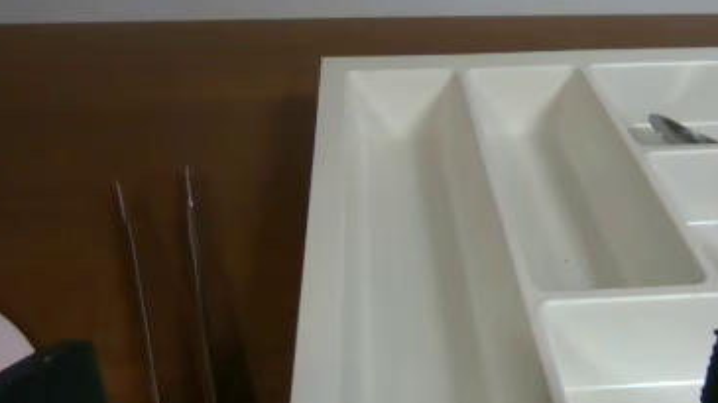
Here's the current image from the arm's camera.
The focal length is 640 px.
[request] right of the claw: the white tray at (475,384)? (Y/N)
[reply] Y.
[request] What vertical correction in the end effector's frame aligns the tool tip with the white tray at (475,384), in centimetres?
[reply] Down: 14.6 centimetres.
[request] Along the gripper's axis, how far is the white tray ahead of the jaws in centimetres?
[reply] 13.4 centimetres.
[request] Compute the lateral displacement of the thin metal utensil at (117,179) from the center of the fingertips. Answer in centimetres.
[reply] Left: 18.3 centimetres.
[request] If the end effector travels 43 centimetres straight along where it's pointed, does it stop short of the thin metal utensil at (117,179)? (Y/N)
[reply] N.
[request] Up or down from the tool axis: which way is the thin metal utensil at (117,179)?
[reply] Down.
